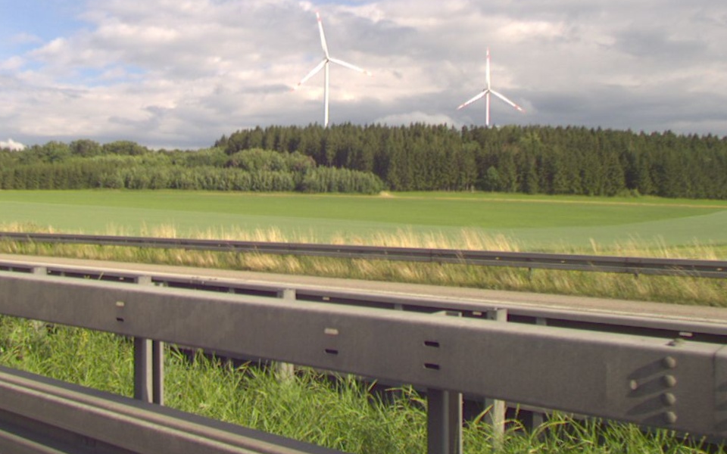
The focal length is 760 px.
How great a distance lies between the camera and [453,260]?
676 inches

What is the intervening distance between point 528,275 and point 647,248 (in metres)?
2.24

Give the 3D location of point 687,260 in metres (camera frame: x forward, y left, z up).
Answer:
(14.79, -5.67, -0.56)

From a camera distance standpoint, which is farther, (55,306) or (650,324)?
(55,306)

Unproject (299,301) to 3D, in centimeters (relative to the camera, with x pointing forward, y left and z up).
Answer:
(1327, 115, -126)

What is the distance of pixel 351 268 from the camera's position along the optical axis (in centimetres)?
1844

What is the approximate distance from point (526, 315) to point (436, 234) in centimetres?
641

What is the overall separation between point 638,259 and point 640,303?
1.20 meters

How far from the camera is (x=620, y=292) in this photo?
15158 millimetres

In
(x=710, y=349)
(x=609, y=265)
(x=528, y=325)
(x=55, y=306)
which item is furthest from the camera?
(x=609, y=265)

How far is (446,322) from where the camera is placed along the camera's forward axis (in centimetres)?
1115

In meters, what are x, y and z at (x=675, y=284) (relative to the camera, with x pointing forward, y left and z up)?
(14.88, -5.50, -0.99)

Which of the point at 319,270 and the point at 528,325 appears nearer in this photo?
the point at 528,325

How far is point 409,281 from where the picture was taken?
56.6 feet

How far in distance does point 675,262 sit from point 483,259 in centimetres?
362

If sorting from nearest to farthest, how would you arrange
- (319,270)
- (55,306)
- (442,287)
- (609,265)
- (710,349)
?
(710,349) < (55,306) < (609,265) < (442,287) < (319,270)

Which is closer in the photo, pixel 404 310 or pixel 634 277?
pixel 404 310

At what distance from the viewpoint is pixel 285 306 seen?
1255cm

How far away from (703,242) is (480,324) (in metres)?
6.16

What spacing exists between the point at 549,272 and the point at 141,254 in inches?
460

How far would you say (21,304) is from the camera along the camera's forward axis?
488 inches

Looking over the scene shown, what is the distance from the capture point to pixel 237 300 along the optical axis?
13300 mm

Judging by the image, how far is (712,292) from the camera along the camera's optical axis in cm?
1451
